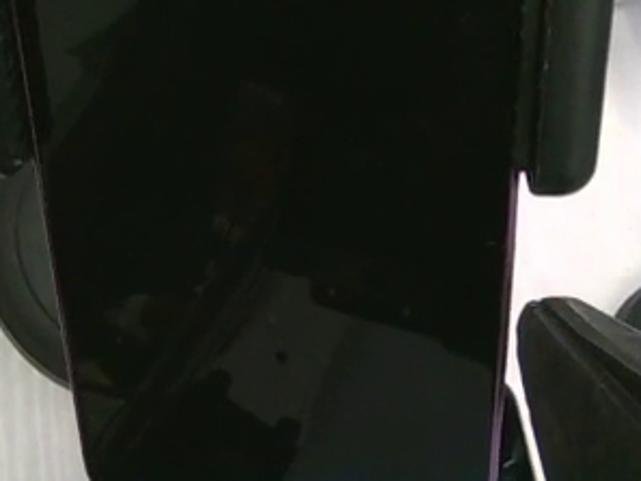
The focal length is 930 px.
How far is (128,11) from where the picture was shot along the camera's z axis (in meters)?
0.122

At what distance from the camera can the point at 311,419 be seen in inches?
5.92

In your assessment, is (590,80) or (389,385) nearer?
(590,80)

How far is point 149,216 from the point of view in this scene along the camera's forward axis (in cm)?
13.8

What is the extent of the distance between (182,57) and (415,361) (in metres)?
0.056

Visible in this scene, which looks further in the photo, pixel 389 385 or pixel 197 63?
pixel 389 385

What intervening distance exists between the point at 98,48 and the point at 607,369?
7.9 centimetres

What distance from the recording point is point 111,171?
135 millimetres

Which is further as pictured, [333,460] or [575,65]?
[333,460]

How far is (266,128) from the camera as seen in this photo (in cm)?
12.7

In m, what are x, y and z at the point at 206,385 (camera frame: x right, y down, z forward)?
(-0.019, 0.023, 0.151)

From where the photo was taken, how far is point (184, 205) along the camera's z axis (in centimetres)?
13.6

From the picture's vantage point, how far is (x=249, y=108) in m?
0.126

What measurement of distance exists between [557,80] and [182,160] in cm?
5.2

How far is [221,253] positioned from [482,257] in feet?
0.125

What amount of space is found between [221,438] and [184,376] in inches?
0.51

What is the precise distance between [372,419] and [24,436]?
190 millimetres

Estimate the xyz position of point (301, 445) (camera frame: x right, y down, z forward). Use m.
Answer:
(-0.003, 0.033, 0.153)

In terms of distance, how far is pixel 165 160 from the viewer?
132 mm

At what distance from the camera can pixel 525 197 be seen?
39.6 centimetres

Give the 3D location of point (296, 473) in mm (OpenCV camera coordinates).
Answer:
(-4, 39, 156)
